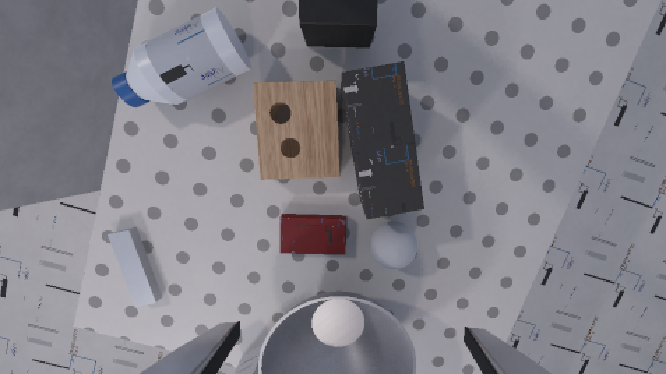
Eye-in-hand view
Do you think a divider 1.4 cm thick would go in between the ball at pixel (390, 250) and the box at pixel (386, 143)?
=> Yes
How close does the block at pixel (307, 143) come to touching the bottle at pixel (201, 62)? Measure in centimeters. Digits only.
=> 1.4
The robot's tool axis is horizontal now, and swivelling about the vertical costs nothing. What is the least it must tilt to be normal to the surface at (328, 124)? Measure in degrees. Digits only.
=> 90
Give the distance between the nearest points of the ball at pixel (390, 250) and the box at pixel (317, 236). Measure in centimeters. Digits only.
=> 2.7
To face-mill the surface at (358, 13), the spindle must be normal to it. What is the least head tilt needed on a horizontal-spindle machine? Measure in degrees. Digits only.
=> 90
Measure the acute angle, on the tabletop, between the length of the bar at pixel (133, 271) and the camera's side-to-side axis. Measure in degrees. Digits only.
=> 77
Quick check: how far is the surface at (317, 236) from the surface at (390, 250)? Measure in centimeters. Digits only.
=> 8.2
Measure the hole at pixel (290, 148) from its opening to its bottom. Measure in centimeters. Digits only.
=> 1.8
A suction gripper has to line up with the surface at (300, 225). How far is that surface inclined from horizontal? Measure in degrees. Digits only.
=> 1
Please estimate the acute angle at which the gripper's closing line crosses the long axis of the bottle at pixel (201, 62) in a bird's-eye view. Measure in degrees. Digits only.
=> 26
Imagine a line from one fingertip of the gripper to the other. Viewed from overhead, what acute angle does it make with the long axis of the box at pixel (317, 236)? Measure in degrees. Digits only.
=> 1
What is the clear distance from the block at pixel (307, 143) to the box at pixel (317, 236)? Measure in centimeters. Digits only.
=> 4.3
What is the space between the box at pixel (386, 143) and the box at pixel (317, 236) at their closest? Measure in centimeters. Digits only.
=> 2.2
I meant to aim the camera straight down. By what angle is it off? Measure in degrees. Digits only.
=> 9
